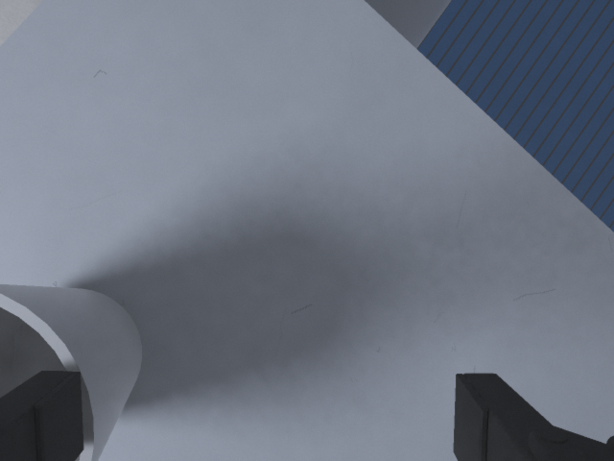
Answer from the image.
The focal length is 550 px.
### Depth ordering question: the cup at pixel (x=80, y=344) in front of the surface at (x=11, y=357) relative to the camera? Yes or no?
Yes

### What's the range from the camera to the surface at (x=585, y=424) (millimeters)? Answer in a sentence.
From the lens, the surface at (x=585, y=424) is about 235mm away.

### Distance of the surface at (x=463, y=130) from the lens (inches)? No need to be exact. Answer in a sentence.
The estimated depth of the surface at (x=463, y=130) from the camera is 9in.

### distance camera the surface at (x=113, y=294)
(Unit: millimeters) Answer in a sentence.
In this image, the depth of the surface at (x=113, y=294) is roughly 228mm.

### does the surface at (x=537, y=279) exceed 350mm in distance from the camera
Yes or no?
No

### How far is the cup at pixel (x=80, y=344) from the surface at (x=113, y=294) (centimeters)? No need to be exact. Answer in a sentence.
The 3D distance between the cup at pixel (x=80, y=344) and the surface at (x=113, y=294) comes to 8cm.

